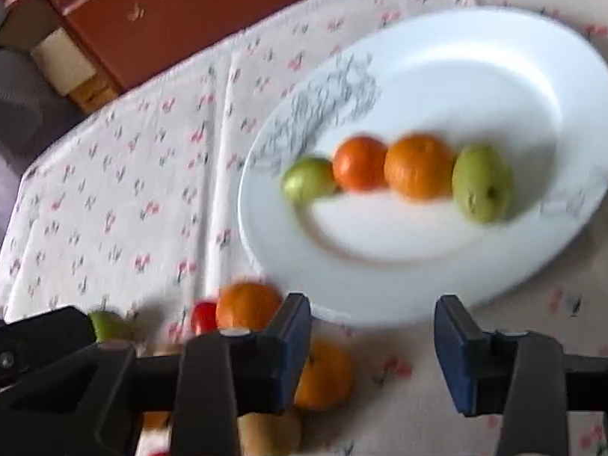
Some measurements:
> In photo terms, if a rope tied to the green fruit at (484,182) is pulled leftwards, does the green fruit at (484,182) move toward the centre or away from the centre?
toward the centre
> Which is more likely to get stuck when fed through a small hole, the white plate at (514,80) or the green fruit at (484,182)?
the white plate
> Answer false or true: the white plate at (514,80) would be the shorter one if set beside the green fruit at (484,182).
false
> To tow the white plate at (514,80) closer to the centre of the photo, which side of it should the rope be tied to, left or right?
left
